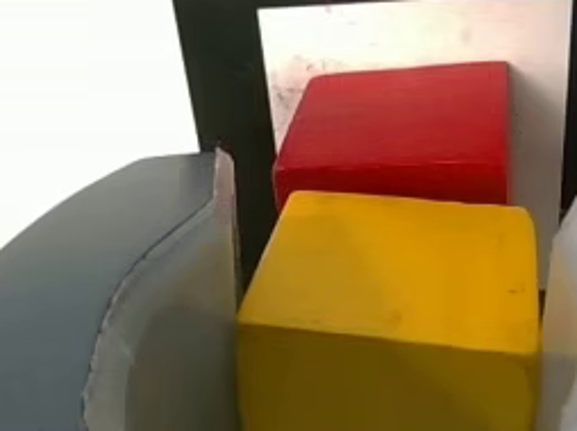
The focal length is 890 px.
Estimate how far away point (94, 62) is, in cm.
20.1
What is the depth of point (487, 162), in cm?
14.8
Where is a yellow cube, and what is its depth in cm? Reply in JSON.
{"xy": [391, 345], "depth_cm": 11.5}
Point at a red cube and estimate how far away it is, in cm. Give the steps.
Pixel: (398, 132)
Edges: (284, 134), (511, 132)
Apparent size = sqrt((511 - 284)**2 + (134 - 132)**2) = 227 px
True size ~ 4.1 cm
Distance = focal length * true size / apparent size = 890 * 4.1 / 227 = 16.1 cm
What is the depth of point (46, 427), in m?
0.078
